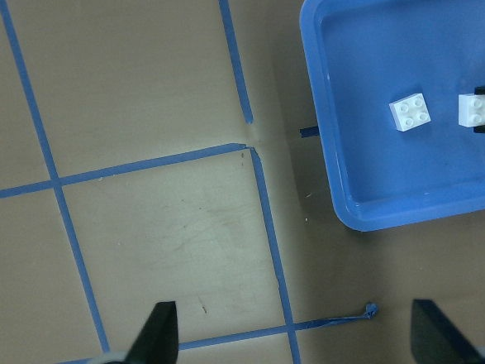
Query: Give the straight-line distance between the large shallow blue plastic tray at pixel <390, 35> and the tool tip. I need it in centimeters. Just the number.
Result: 34.8
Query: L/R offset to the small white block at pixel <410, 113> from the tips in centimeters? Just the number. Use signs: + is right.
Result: 14.0
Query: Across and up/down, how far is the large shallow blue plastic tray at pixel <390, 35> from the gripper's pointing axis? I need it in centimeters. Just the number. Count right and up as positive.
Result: (12.0, 17.1)
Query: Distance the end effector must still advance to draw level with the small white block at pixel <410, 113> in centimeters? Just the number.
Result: 26.5
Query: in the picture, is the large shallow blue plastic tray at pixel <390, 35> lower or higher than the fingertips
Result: higher
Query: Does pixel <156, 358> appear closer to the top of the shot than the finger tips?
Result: no
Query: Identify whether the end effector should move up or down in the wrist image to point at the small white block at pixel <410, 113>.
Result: up
